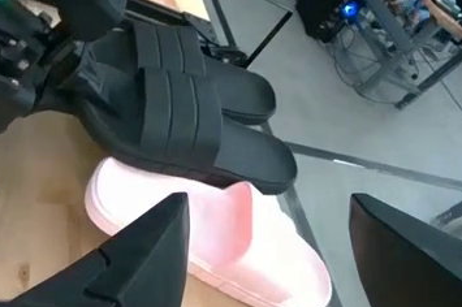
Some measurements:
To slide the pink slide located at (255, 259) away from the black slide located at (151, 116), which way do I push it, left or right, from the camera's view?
Right.
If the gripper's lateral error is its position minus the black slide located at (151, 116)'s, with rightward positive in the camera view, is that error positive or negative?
Positive.
